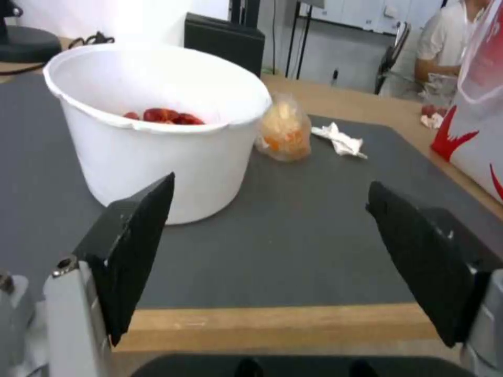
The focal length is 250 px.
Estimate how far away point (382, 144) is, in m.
0.53
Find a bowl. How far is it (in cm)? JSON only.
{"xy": [100, 81], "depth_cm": 31.2}
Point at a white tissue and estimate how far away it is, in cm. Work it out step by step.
Pixel: (345, 144)
Endpoints: (318, 127), (367, 157)
Size in the image = sqrt((367 - 318)^2 + (157 - 127)^2) = 57 px
True size: about 10.2 cm
Distance = focal length * true size / size in the image = 250 * 10.2 / 57 = 44.7 cm
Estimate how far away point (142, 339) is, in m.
0.19
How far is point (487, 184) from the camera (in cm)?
43.8
